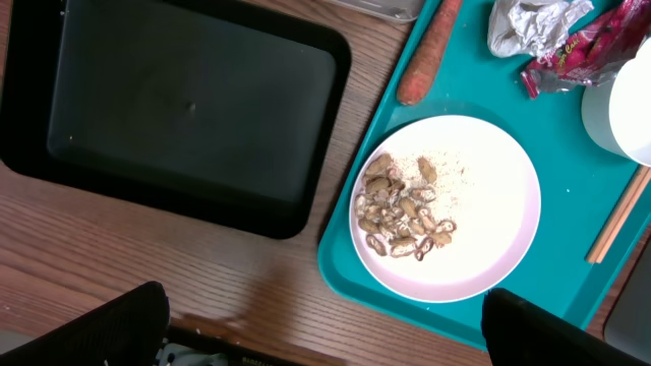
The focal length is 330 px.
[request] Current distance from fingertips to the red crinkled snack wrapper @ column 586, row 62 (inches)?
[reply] My estimate: 13.1 in.
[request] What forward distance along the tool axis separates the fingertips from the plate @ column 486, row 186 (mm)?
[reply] 223 mm ahead.
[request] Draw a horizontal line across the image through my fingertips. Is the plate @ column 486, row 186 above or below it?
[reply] In the image, the plate @ column 486, row 186 is above the fingertips.
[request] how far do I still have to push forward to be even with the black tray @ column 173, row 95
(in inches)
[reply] About 9.4 in.
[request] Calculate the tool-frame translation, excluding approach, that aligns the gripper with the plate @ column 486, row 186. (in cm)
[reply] The in-plane displacement from the gripper axis to the plate @ column 486, row 186 amounts to 16.0 cm to the right and 7.4 cm down.
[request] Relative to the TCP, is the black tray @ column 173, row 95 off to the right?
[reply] no
